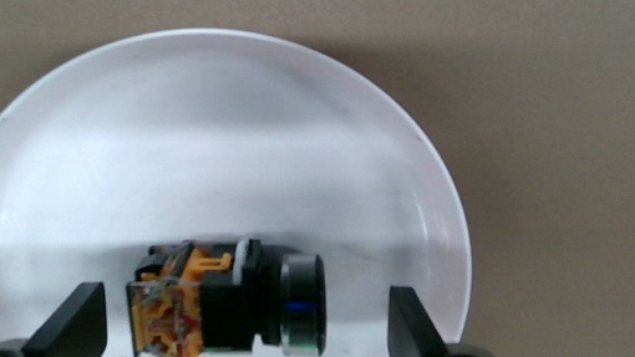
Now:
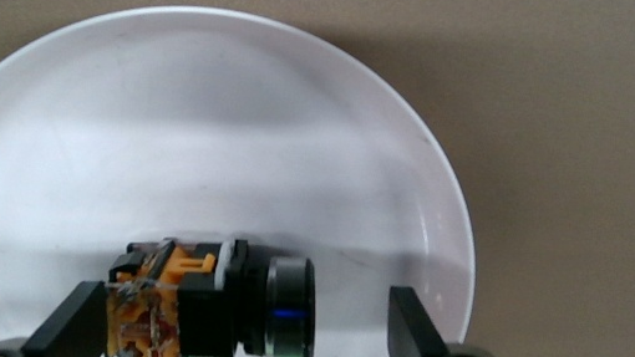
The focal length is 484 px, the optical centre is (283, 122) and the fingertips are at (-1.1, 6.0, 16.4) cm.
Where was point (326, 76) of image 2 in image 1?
[325, 85]
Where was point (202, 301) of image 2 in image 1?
[221, 297]
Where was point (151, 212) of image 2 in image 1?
[169, 217]
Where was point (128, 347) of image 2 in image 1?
[155, 341]
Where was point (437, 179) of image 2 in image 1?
[432, 175]
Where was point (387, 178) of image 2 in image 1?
[386, 176]
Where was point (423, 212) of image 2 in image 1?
[421, 206]
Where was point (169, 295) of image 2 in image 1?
[192, 291]
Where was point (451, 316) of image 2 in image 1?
[451, 303]
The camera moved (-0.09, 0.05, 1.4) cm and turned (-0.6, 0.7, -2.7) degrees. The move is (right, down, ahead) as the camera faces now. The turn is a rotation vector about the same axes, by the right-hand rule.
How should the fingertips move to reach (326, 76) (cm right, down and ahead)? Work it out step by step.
Same point in image 1: (325, 85)
Lens distortion: small
Corrected for the turn = (325, 85) rotated by (0.6, -0.7, 2.7) degrees = (321, 82)
Shift in y = 82 - 76 = 6 px, too small to triangulate
Estimated depth ≈ 15.1 cm
Right of the camera = (x - centre x) · depth / focal length = (326 - 283) · 15.1 / 484 = 1.3 cm
Down from the camera = (y - centre y) · depth / focal length = (76 - 122) · 15.1 / 484 = -1.4 cm
Offset = (right, down, depth) - fingertips = (1.3, -1.4, 15.1) - (-1.1, 6.0, 16.4) = (2.4, -7.4, -1.3) cm
Between the fingers? no
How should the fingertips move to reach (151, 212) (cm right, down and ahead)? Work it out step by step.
Same point in image 1: (169, 217)
Lens distortion: small
Corrected for the turn = (169, 217) rotated by (0.6, -0.7, 2.7) degrees = (159, 206)
Shift in x = 159 - 151 = 8 px, too small to triangulate
Estimated depth ≈ 17.0 cm
Right of the camera = (x - centre x) · depth / focal length = (151 - 283) · 17.0 / 484 = -4.6 cm
Down from the camera = (y - centre y) · depth / focal length = (212 - 122) · 17.0 / 484 = 3.2 cm
Offset = (right, down, depth) - fingertips = (-4.6, 3.2, 17.0) - (-1.1, 6.0, 16.4) = (-3.5, -2.8, 0.6) cm
Between the fingers? no
